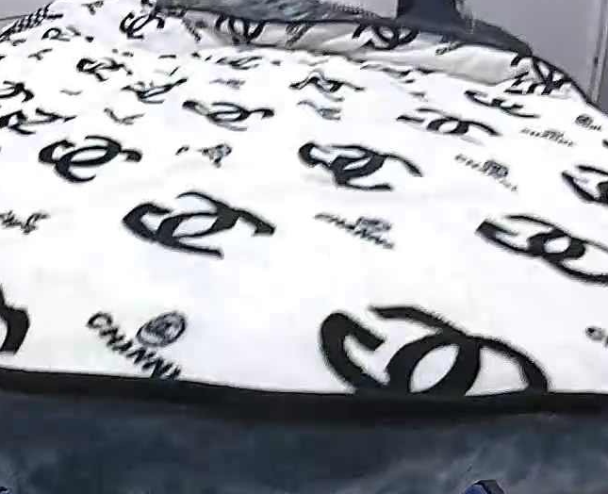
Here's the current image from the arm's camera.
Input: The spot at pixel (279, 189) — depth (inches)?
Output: about 18.9 inches
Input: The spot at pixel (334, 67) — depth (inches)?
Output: about 35.0 inches
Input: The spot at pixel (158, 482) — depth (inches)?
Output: about 8.8 inches
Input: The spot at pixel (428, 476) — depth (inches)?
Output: about 9.6 inches
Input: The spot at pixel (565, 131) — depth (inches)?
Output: about 27.1 inches
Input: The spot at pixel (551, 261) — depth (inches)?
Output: about 15.4 inches
